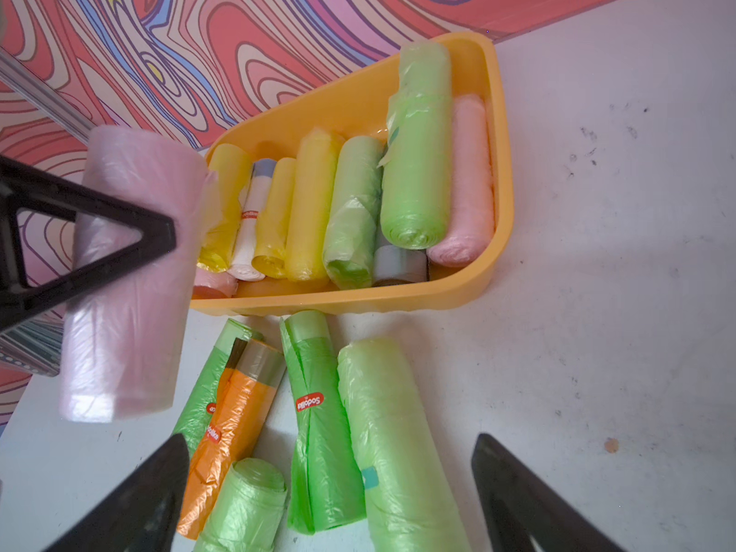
> How far are the tips of the gripper jaws from the roll at [132, 287]?
Approx. 115 millimetres
